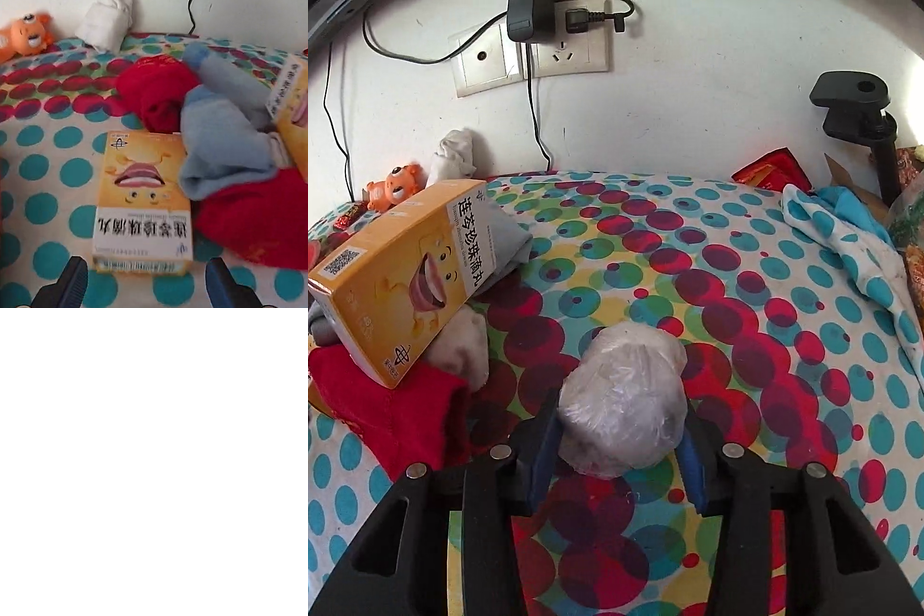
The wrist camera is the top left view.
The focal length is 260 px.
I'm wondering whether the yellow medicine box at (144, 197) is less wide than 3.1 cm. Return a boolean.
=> False
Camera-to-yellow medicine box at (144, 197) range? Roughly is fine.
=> 14 cm.
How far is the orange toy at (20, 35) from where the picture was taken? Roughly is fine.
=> 24 cm.
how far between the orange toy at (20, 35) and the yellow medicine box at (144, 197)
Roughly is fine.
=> 26 cm.
